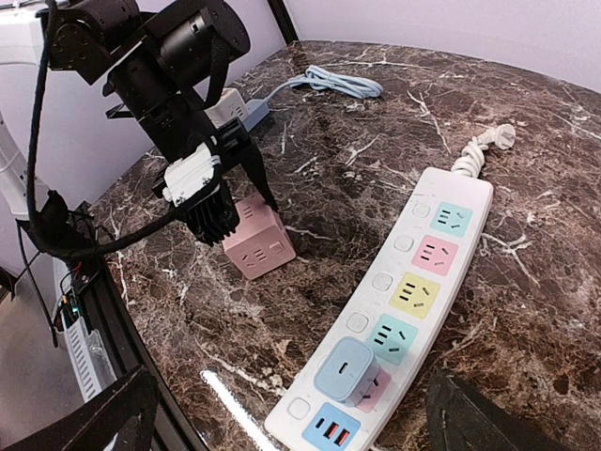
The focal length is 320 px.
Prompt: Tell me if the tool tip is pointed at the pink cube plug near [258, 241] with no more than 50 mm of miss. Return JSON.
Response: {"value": false}

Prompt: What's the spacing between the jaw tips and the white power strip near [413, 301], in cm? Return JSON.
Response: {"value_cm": 17.9}

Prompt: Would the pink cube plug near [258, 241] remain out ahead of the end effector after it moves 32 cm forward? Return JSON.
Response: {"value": false}

